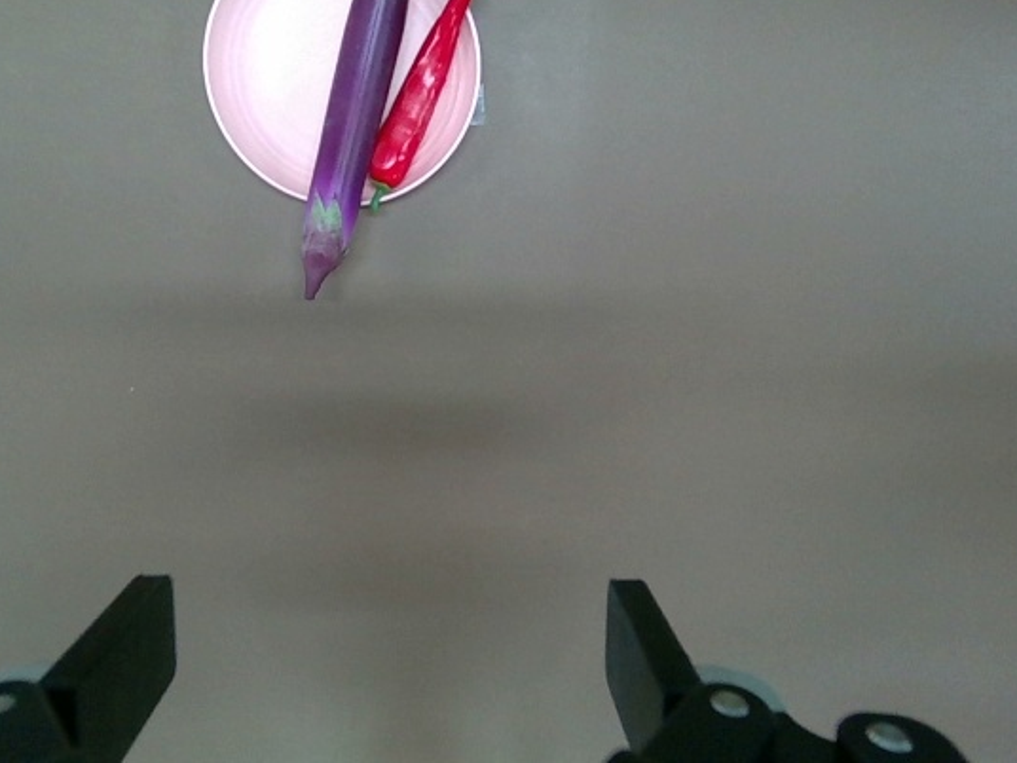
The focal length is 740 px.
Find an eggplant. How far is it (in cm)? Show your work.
Position in the image: (372, 31)
Edge pixels: (325, 114), (379, 127)
Size in the image = sqrt((379 - 325)^2 + (127 - 114)^2) = 56 px
True size ≈ 3.8 cm
Distance = focal length * true size / size in the image = 740 * 3.8 / 56 = 50.2 cm
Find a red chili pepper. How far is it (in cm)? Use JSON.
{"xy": [403, 131], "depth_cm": 53.4}
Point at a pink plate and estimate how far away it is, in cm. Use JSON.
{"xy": [276, 21], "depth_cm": 53.8}
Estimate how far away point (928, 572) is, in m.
0.653
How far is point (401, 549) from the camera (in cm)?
62.9
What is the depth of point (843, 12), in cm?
55.4
